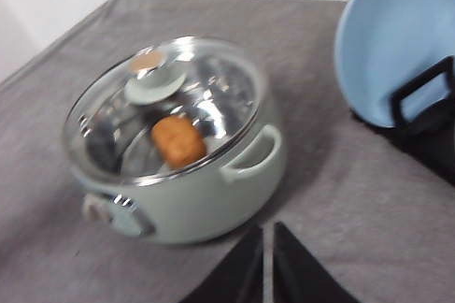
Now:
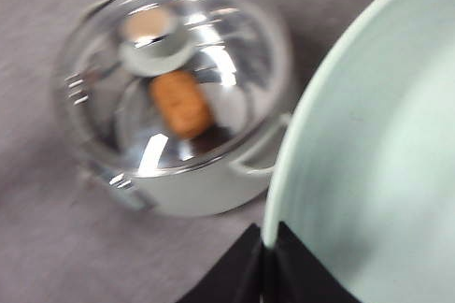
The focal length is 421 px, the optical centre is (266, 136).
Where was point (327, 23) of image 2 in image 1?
[305, 79]
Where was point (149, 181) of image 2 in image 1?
[145, 192]
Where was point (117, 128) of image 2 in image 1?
[120, 167]
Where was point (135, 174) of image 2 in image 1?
[134, 185]
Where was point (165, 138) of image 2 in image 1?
hidden
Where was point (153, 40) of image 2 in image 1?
[150, 70]
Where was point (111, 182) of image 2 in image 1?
[113, 203]
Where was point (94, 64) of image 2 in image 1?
[101, 109]
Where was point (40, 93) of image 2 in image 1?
[52, 165]
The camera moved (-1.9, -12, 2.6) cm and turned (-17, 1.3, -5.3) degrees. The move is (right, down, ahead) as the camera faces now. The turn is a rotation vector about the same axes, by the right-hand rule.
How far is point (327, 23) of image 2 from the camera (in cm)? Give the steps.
Match in image 1: (305, 79)
Lens distortion: small
Corrected for the turn = (305, 79) rotated by (17, -1.3, 5.3) degrees = (310, -53)
Parallax in y = -53 - 23 = -76 px
Pixels from centre = -53 - 136 = -189 px
Depth = (focal length × move down - pixels from centre × move ahead) / parallax = (421 × (-12) - (-189) × 2.6) / (-76) = (-5052 - (-491.4)) / (-76) = -4560.6 / (-76) = 60.0 cm
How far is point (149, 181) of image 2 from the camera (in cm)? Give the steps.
Match in image 1: (145, 192)
Lens distortion: small
Corrected for the turn = (145, 192) rotated by (17, -1.3, 5.3) degrees = (135, 54)
Parallax in y = 54 - 181 = -127 px
Pixels from centre = 54 - 136 = -82 px
Depth = (focal length × move down - pixels from centre × move ahead) / parallax = (421 × (-12) - (-82) × 2.6) / (-127) = (-5052 - (-213.2)) / (-127) = -4838.8 / (-127) = 38.1 cm
